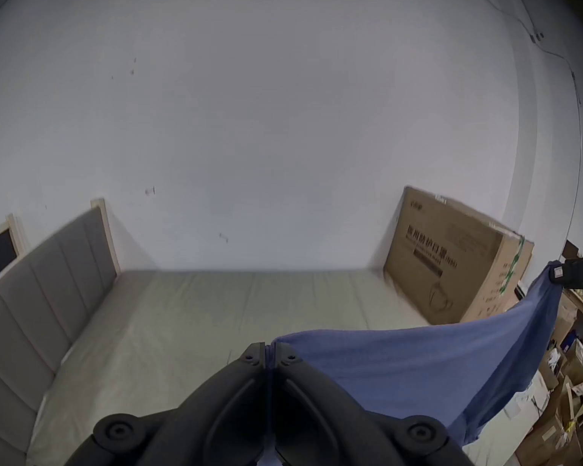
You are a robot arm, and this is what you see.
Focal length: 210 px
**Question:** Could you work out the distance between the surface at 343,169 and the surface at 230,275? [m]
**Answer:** about 0.723 m

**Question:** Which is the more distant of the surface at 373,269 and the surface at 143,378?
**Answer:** the surface at 373,269

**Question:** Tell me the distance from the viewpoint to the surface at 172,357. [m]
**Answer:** about 0.508 m

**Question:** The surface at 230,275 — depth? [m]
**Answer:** about 0.969 m

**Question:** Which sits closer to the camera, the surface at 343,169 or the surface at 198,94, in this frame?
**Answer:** the surface at 198,94

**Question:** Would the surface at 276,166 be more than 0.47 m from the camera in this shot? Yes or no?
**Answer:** yes

